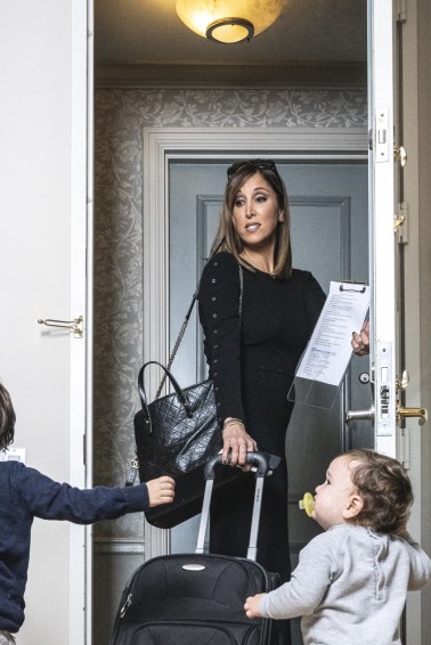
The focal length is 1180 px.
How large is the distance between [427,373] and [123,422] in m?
1.36

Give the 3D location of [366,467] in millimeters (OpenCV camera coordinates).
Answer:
(294, 282, 2268)

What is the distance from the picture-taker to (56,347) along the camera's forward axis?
310cm

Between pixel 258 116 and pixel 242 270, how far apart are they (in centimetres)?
158

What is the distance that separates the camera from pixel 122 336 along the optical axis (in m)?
4.25

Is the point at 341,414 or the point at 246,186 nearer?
the point at 246,186

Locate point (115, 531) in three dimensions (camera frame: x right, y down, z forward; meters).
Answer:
(-0.35, 0.73, 4.08)

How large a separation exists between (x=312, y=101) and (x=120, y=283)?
3.28 ft

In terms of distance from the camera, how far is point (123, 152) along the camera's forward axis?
4431 millimetres

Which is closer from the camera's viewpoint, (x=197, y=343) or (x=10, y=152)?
(x=10, y=152)

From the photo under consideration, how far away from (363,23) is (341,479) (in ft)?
7.83

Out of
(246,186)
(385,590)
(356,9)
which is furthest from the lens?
(356,9)

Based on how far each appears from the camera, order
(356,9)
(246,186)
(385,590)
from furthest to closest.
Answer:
(356,9) → (246,186) → (385,590)

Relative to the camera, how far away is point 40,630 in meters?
2.96

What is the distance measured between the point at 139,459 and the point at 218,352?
1.08 ft

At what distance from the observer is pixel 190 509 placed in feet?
9.46

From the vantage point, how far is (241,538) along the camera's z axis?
2.84 metres

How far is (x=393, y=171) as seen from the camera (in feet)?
8.20

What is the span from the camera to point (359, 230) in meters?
4.40

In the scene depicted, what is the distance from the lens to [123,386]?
4.20 m

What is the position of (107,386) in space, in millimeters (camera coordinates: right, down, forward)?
(-384, 230, 4200)

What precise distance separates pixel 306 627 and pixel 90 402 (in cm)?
101

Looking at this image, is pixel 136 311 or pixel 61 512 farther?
pixel 136 311
